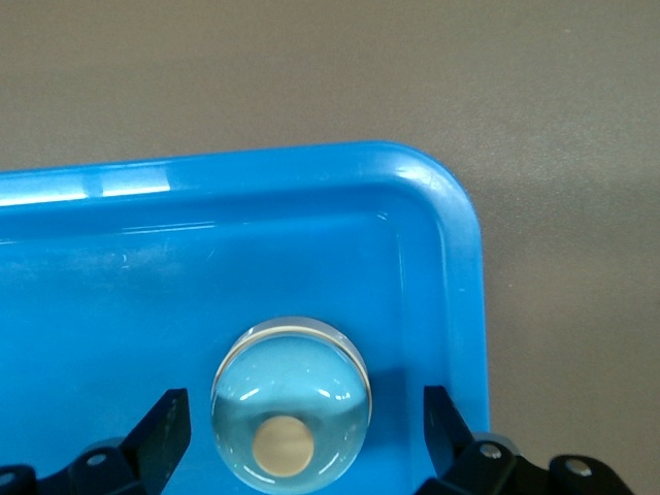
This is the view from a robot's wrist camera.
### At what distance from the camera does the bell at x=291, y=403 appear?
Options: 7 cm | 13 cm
13 cm

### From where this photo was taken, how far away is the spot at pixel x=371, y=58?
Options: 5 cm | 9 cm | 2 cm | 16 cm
16 cm

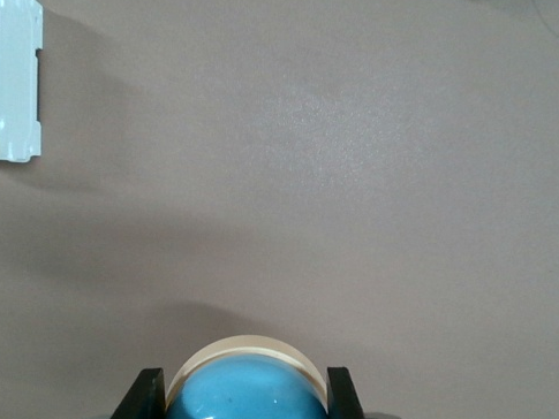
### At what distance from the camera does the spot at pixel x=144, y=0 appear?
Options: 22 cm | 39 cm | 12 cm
22 cm

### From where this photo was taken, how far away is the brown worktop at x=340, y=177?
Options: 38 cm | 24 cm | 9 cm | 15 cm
24 cm

